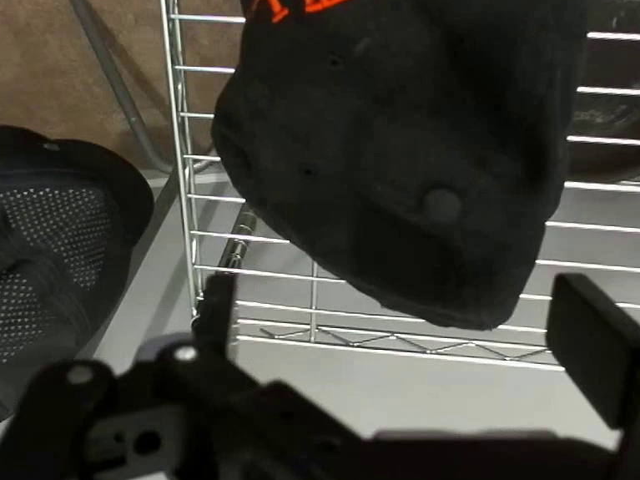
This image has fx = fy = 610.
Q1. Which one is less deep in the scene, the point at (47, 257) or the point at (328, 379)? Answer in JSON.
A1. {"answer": "point at (47, 257)"}

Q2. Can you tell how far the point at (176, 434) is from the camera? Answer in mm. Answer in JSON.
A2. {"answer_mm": 113}

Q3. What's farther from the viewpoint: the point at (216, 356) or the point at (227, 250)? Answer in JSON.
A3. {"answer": "point at (227, 250)"}

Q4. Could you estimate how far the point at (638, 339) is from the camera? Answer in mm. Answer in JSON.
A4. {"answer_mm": 132}

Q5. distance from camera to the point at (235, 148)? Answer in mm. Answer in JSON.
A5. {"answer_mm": 349}

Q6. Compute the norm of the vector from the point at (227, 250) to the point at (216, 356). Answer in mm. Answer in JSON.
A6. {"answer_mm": 429}

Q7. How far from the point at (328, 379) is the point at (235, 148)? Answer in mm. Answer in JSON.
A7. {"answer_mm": 571}

